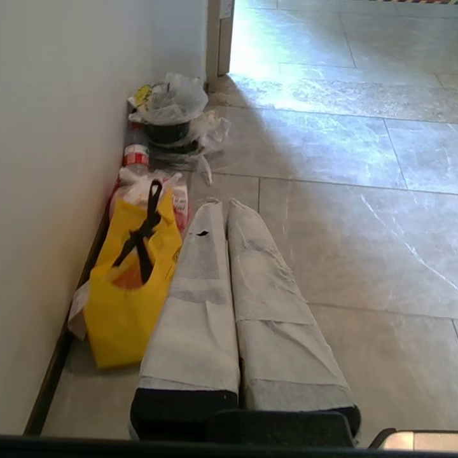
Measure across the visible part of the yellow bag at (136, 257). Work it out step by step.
Physical size: about 35.7 cm
Edges: (100, 367), (161, 186)
Apparent size = sqrt((161 - 100)^2 + (367 - 186)^2) = 191 px
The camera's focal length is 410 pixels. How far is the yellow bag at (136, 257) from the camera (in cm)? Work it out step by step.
Depth = focal length * physical size / apparent size = 410 * 35.7 / 191 = 76.6 cm
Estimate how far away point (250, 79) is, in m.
1.608
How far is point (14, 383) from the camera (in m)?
0.645
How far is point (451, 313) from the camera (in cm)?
88.5
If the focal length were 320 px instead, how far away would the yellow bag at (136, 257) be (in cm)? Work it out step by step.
Depth = focal length * physical size / apparent size = 320 * 35.7 / 191 = 59.8 cm
